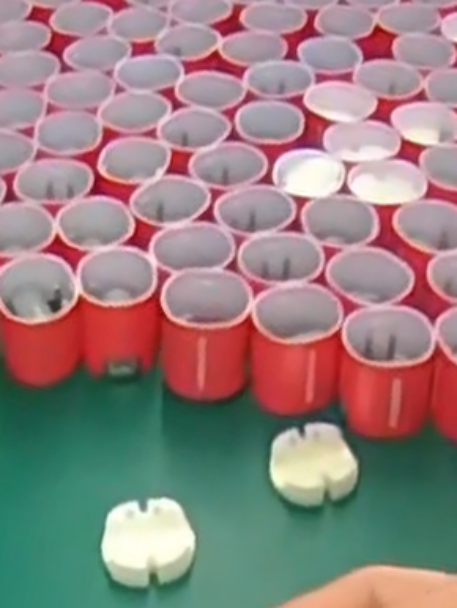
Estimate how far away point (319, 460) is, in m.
0.40
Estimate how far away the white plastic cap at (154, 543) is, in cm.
37.7
